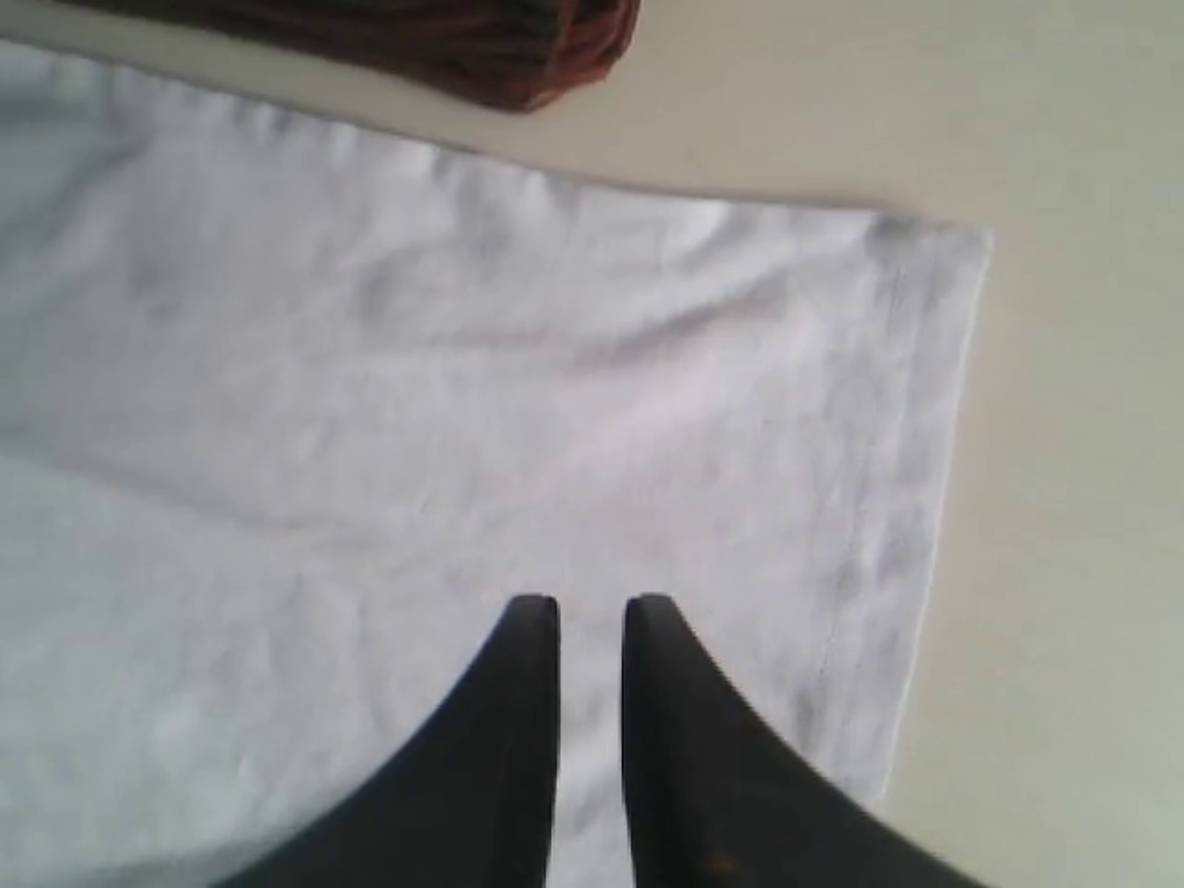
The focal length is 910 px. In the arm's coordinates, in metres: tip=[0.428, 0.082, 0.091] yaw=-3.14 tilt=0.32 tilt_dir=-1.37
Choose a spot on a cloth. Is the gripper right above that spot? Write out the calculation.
Cloth: pixel (346, 387)
Going straight down, the gripper lands at: (606, 519)
Offset right in the image ≈ -0.066 m
Offset up in the image ≈ 0.031 m
Image right, in the arm's axes = (cos(yaw), sin(yaw)) = (cos(-3.14), sin(-3.14)) = (-1.000, -0.002)
Image up, in the arm's axes = (-sin(yaw), cos(yaw)) = (0.002, -1.000)
Move = offset right × image right + offset up × image up = -0.066 × (-1.000, -0.002) + 0.031 × (0.002, -1.000) = (0.066, -0.031) m
New position = tip + move = (0.428, 0.082) + (0.066, -0.031) = (0.494, 0.051) m
Length of the move = √(0.066² + (-0.031)²) = 0.073 m
Lined up (within 0.02 m)? 0.073 ≥ 0.02, so no
